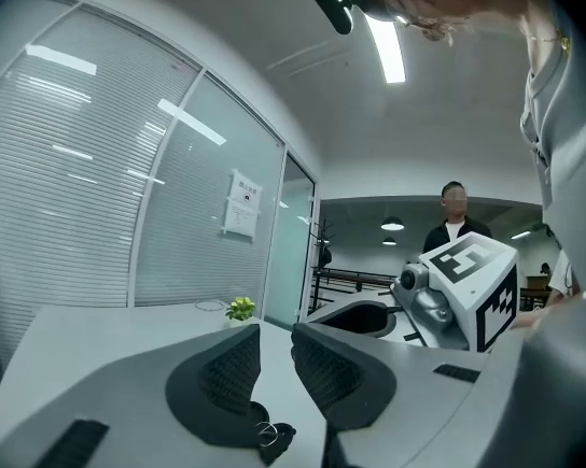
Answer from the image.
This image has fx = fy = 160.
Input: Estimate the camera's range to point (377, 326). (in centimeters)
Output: 14.3 cm.
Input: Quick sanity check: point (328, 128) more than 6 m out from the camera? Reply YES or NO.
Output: NO.
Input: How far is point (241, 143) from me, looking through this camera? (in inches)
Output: 46.0 in.
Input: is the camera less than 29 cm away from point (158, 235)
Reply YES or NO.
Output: NO.
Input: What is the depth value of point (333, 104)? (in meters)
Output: 2.351 m.
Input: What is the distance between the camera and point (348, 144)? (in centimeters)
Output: 252.3 cm.
